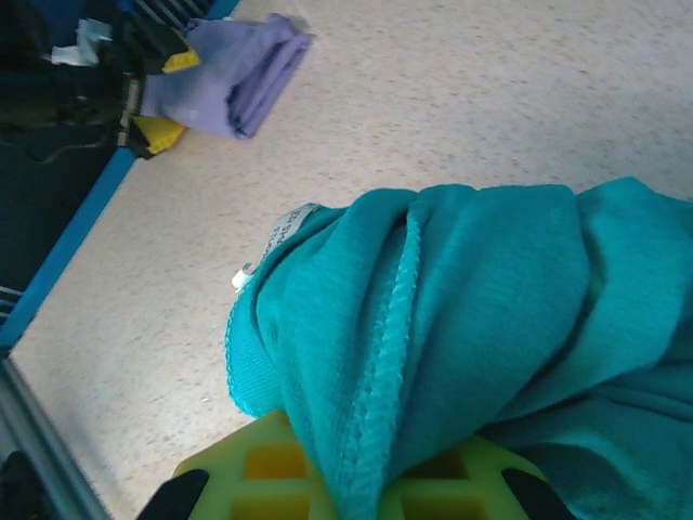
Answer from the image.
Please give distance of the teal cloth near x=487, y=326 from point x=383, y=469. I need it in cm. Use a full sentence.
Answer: In the real scene, the teal cloth near x=487, y=326 and point x=383, y=469 are separated by 3.0 cm, point to point.
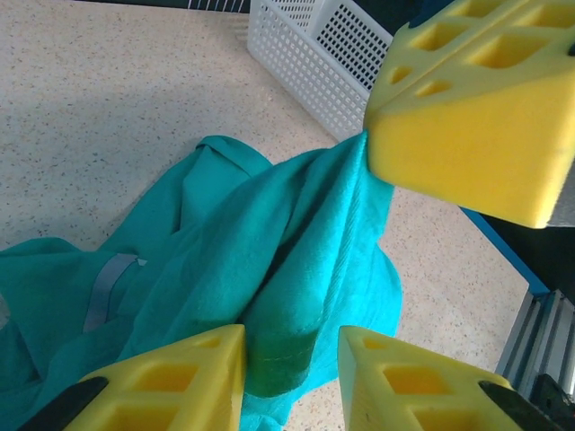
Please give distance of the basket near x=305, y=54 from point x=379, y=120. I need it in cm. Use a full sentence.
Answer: In the real scene, the basket near x=305, y=54 and point x=379, y=120 are separated by 46.4 cm, point to point.
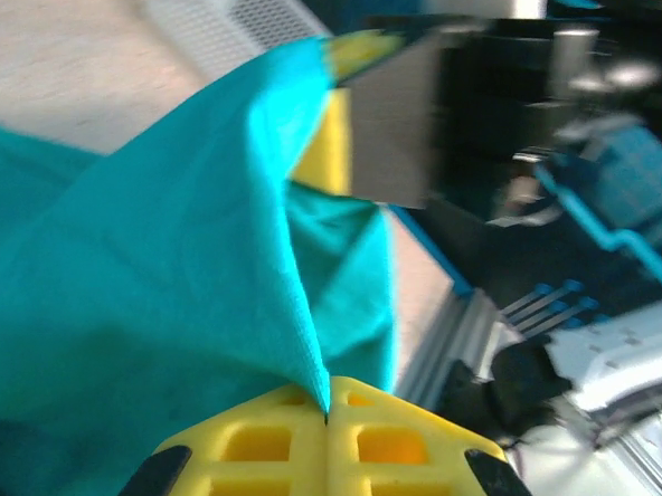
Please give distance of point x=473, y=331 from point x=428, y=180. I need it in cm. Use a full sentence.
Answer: In the real scene, point x=473, y=331 and point x=428, y=180 are separated by 56.3 cm, point to point.
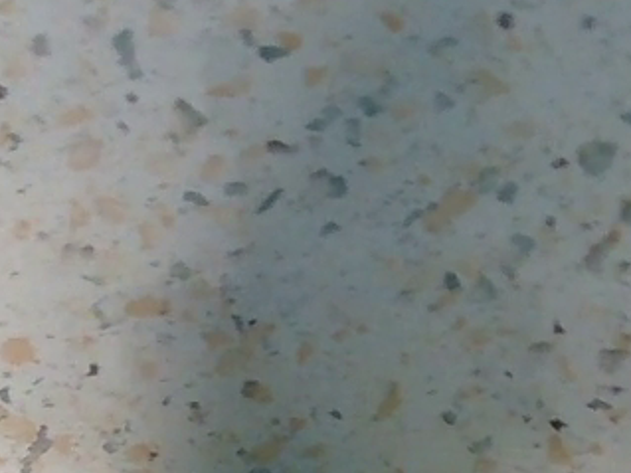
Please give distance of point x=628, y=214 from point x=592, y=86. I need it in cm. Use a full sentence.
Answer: In the real scene, point x=628, y=214 and point x=592, y=86 are separated by 1.3 cm, point to point.
